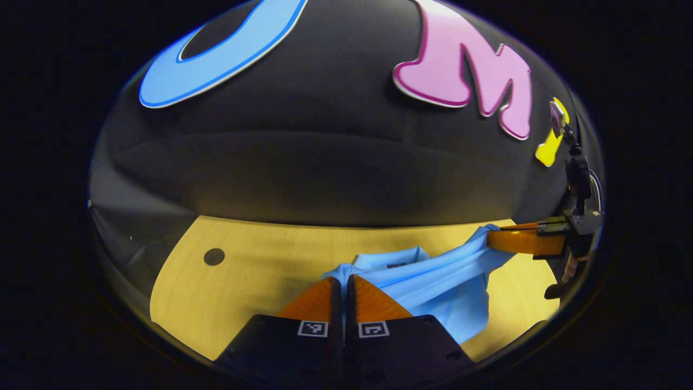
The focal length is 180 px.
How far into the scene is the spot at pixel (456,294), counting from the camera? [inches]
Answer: 8.0
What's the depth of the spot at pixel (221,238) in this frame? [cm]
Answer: 31.3
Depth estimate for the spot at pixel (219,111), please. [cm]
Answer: 14.9
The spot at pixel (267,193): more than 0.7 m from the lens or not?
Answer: nope
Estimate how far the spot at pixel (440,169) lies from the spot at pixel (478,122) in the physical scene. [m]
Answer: 0.108
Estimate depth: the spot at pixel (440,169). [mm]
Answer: 239
